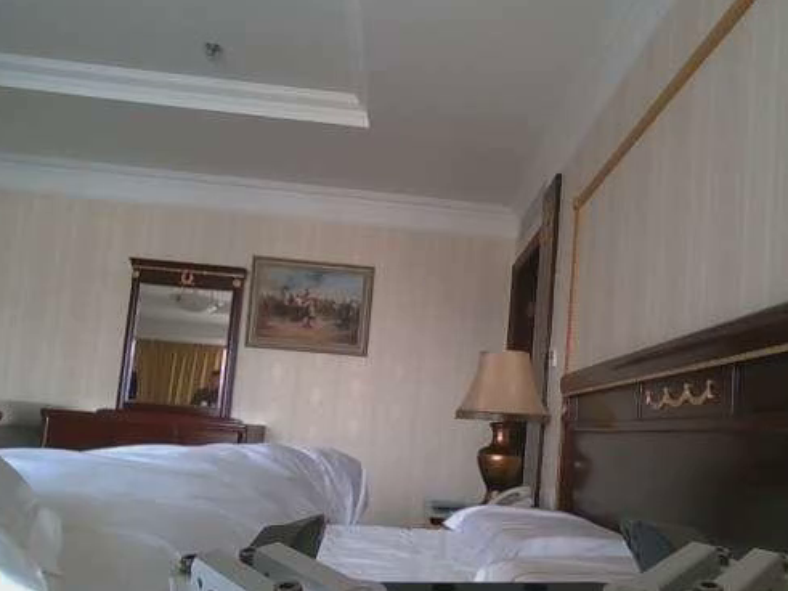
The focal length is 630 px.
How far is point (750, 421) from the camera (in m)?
1.15
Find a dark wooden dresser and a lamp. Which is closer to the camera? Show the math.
Dark wooden dresser: pixel (77, 431), depth ≈ 339.9 cm
Lamp: pixel (503, 395), depth ≈ 267.3 cm
Depths: 267.3 < 339.9
Closer: lamp
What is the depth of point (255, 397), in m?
3.91
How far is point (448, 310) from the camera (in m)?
4.03
